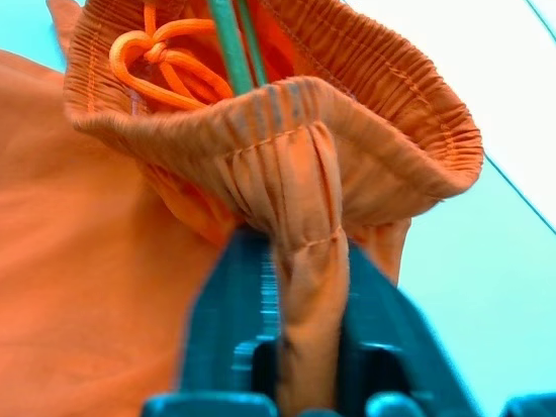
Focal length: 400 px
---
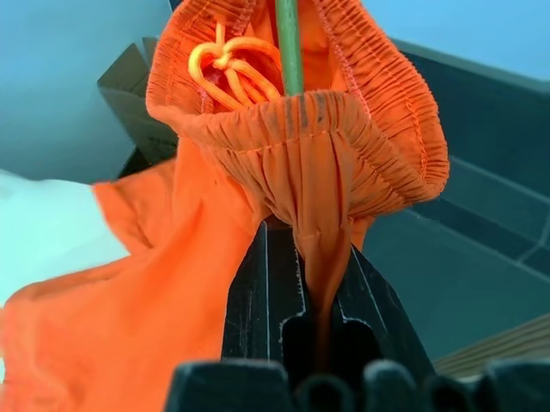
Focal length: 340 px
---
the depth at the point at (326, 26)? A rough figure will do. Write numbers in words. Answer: Eleven centimetres.
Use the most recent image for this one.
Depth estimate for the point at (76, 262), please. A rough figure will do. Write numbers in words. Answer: Thirty-two centimetres.
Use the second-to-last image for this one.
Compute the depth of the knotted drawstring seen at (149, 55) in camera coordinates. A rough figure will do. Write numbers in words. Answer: Twelve centimetres.
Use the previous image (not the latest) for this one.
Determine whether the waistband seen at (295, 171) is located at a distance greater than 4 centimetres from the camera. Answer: Yes.
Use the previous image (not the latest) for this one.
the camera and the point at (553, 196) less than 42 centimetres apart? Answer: Yes.
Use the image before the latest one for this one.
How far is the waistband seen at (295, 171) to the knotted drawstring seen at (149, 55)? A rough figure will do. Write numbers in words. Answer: Eight centimetres.
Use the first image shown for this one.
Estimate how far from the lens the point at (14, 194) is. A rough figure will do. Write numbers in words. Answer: Seventeen centimetres.
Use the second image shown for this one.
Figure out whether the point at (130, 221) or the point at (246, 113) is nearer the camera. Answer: The point at (246, 113).
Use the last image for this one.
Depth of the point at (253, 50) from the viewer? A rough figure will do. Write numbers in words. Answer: Eleven centimetres.
